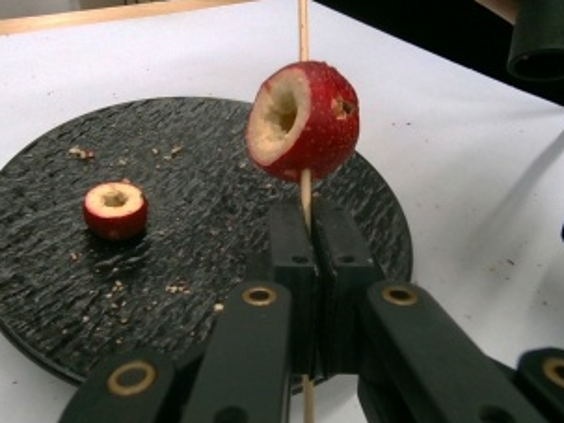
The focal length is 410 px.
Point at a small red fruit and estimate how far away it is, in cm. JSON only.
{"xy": [114, 202], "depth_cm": 19.6}
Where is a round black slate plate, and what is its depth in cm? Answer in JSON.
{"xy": [88, 297], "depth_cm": 16.5}
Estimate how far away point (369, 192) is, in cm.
23.5
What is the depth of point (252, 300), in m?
0.07
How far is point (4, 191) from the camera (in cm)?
19.1
